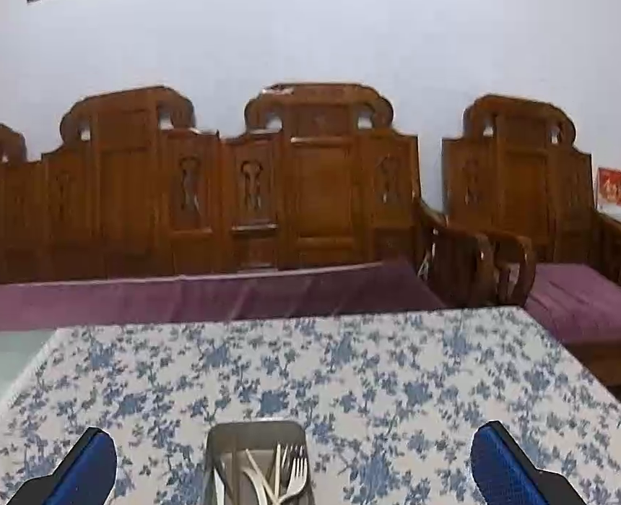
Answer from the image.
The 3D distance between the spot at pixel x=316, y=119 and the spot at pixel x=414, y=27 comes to 1.7ft.
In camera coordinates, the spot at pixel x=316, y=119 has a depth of 5.0ft.
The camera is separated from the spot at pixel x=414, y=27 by 4.9ft.
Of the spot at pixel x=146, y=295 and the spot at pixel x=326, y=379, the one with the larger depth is the spot at pixel x=146, y=295.
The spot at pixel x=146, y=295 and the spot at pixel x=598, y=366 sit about 4.6ft from each other.
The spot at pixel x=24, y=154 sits 4.8ft from the camera.
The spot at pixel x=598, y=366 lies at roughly 3.5ft from the camera.
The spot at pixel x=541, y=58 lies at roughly 5.0ft from the camera.
